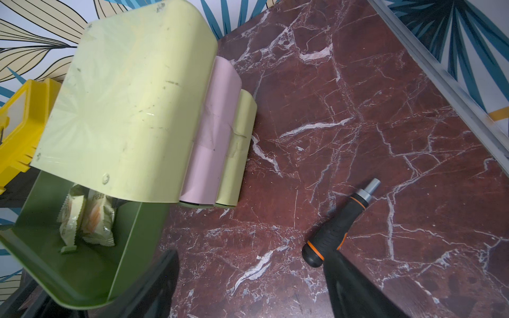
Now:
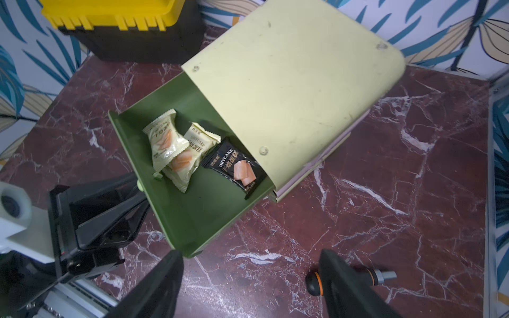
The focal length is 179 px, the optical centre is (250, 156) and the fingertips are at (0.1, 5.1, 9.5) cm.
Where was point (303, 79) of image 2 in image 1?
[115, 86]
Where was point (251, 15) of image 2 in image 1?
[66, 76]
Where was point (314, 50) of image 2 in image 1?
[115, 56]
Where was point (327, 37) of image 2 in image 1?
[120, 38]
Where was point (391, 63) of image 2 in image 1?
[173, 12]
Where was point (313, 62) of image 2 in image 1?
[117, 67]
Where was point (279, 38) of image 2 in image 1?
[89, 72]
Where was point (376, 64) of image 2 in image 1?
[162, 23]
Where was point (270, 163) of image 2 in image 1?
[116, 185]
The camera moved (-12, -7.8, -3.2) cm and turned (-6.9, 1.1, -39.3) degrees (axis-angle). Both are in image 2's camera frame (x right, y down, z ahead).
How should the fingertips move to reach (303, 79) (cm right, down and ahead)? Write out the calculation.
In image 1: (115, 86)
Lens distortion: small
Without the rotation = (115, 86) rotated by (6.9, -1.1, 39.3) degrees = (188, -20)
Shift in x = 188 − 303 = -115 px
Pixels from centre = 188 − 250 = -62 px
Depth = (focal length × move right − pixels from centre × move ahead) / shift = (179 × (-12) − (-62) × (-3.2)) / (-115) = (-2148 − 198.4) / (-115) = -2346.4 / (-115) = 20.4 cm
Right of the camera ≈ 6.1 cm
Down from the camera ≈ -8.2 cm
Offset = (right, down, depth) − fingertips = (6.1, -8.2, 20.4) − (0.1, 5.1, 9.5) = (6.0, -13.3, 10.9) cm
Between the fingers? no
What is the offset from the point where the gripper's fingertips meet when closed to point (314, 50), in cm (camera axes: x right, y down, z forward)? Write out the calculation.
In image 1: (115, 56)
Lens distortion: small
Without the rotation = (115, 56) rotated by (6.9, -1.1, 39.3) degrees = (208, -49)
Shift in x = 208 − 314 = -106 px
Pixels from centre = 208 − 250 = -42 px
Depth = (focal length × move right − pixels from centre × move ahead) / shift = (179 × (-12) − (-42) × (-3.2)) / (-106) = (-2148 − 134.4) / (-106) = -2282.4 / (-106) = 21.5 cm
Right of the camera ≈ 7.7 cm
Down from the camera ≈ -11.9 cm
Offset = (right, down, depth) − fingertips = (7.7, -11.9, 21.5) − (0.1, 5.1, 9.5) = (7.6, -17.0, 12.0) cm
Between the fingers? no
